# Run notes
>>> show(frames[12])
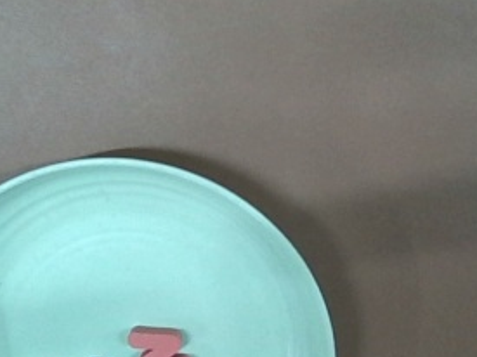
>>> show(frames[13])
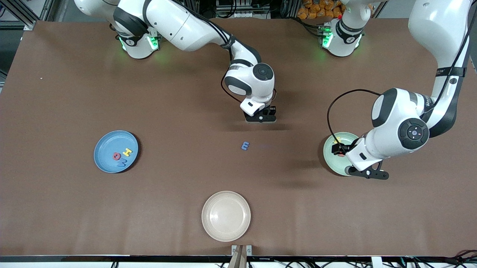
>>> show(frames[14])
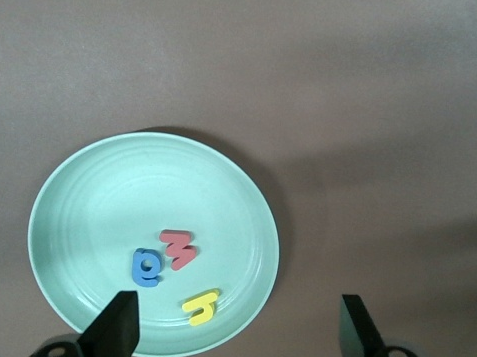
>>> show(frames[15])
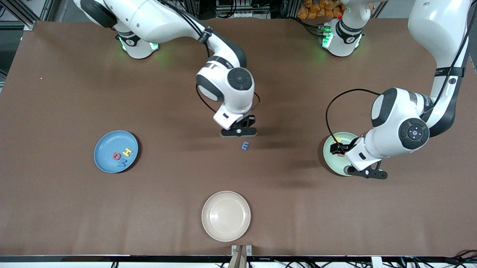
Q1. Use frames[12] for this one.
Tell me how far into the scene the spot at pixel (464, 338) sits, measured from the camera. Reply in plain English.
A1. The scene depth at the spot at pixel (464, 338) is 33.1 centimetres.

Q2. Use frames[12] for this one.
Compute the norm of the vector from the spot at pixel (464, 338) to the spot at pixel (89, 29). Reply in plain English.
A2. The real-world distance between the spot at pixel (464, 338) and the spot at pixel (89, 29) is approximately 23.4 centimetres.

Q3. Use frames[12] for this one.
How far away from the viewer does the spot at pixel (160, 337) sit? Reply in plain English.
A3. The scene depth at the spot at pixel (160, 337) is 32.5 centimetres.

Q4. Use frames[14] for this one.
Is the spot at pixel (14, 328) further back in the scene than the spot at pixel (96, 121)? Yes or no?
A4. yes

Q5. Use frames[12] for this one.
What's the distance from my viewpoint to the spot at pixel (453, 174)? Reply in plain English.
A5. In camera coordinates, the spot at pixel (453, 174) has a depth of 31.4 centimetres.

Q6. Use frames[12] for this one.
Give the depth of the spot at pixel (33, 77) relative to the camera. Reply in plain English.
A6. The scene depth at the spot at pixel (33, 77) is 31.2 centimetres.

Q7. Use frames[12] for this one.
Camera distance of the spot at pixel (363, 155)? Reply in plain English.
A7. The distance between the lens and the spot at pixel (363, 155) is 31.4 centimetres.

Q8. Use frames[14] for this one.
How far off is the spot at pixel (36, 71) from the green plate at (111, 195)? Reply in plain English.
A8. The direct distance between the green plate at (111, 195) and the spot at pixel (36, 71) works out to 11.1 centimetres.

